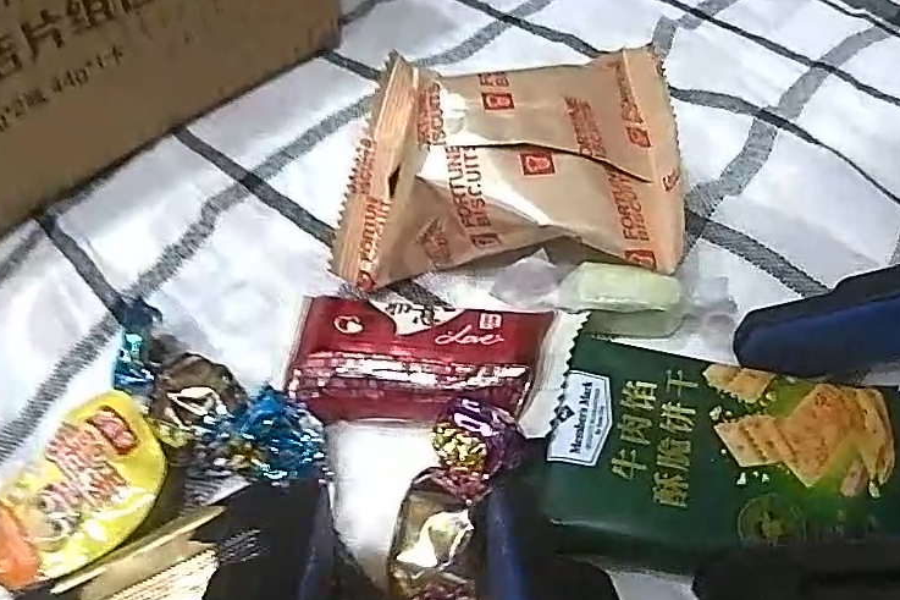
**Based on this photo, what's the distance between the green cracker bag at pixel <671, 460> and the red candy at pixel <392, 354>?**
58 mm

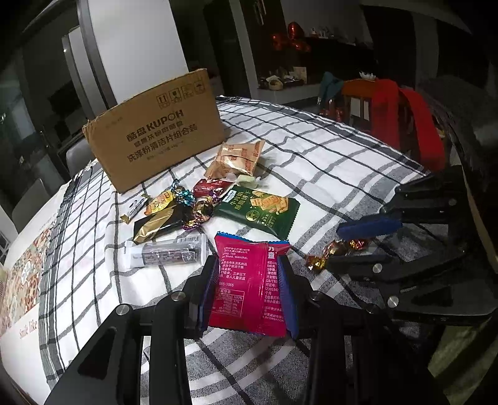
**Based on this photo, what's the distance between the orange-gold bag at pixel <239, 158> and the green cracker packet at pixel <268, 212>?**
91 mm

